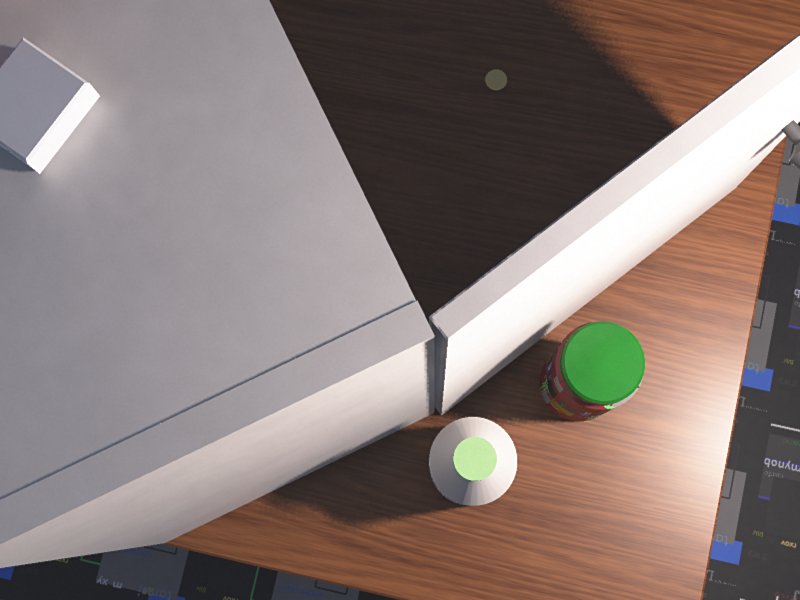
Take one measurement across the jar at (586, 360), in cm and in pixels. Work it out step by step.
Real size ≈ 6.1 cm
Edge pixels: (571, 331), (611, 408)
Size in pixels = √((611 - 571)² + (408 - 331)²) = 87 px
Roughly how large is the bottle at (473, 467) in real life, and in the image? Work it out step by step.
Real size ≈ 6.3 cm
Edge pixels: (473, 417), (473, 505)
Size in pixels = 505 - 417 = 88 px
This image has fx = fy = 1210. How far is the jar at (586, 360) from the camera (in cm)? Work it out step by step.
Distance from the camera = focal length × real size / size in pixels = 1210 × 6.1 / 87 = 84.8 cm
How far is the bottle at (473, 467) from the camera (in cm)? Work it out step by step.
Distance from the camera = focal length × real size / size in pixels = 1210 × 6.3 / 88 = 86.6 cm
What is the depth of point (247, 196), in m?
0.548
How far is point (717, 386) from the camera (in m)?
0.992
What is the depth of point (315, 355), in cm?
53.4
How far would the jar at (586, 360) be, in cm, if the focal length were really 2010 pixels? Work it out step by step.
Distance from the camera = focal length × real size / size in pixels = 2010 × 6.1 / 87 = 140.9 cm
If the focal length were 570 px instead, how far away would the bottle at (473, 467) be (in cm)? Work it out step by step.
Distance from the camera = focal length × real size / size in pixels = 570 × 6.3 / 88 = 40.8 cm
